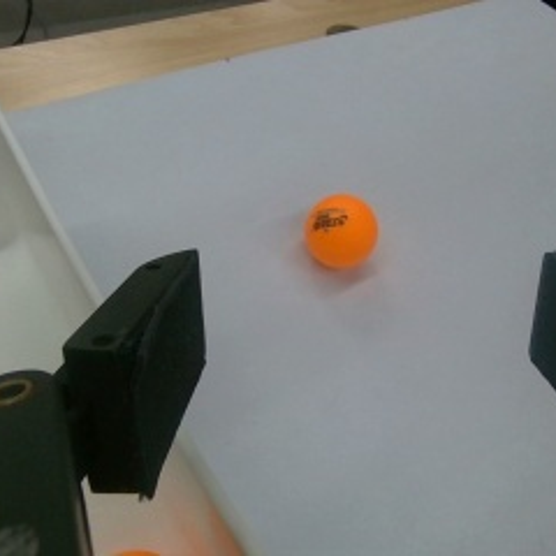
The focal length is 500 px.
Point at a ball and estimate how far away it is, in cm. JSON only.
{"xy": [341, 232], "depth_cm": 25.9}
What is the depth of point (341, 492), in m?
0.216
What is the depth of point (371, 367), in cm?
25.4
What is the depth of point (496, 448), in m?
0.240
